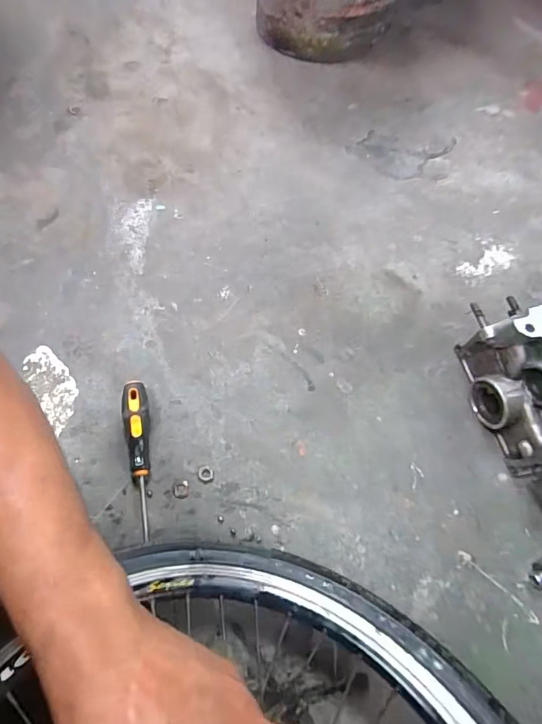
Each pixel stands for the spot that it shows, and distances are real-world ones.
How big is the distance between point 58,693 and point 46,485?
9.5 cm

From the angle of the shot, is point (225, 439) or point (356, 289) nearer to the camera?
point (225, 439)

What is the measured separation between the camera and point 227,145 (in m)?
0.675

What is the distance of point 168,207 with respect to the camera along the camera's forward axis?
626mm

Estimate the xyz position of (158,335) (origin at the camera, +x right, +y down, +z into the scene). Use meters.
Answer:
(-0.158, -0.039, 0.551)

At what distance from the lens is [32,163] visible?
2.074 feet

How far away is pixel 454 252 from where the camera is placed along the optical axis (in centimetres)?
64.7

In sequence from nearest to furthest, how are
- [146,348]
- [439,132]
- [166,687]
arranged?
[166,687], [146,348], [439,132]

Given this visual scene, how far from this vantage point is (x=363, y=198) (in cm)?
67.0

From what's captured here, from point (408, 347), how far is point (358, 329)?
6.5cm

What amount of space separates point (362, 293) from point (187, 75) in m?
0.519

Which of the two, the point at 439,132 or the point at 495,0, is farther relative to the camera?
the point at 495,0

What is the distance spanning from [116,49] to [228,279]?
0.549 m

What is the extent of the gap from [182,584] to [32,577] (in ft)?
0.759

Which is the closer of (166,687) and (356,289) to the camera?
(166,687)

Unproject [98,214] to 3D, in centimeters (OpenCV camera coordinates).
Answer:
(-27.1, -22.9, 60.7)

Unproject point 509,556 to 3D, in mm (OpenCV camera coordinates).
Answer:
(239, 201, 509)

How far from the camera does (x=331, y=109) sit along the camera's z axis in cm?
73.1

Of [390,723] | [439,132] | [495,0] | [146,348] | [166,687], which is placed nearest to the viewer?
[166,687]

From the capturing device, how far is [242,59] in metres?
0.778

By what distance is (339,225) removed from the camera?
2.124ft

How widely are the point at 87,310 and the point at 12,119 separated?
411mm

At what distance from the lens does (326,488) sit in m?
0.508
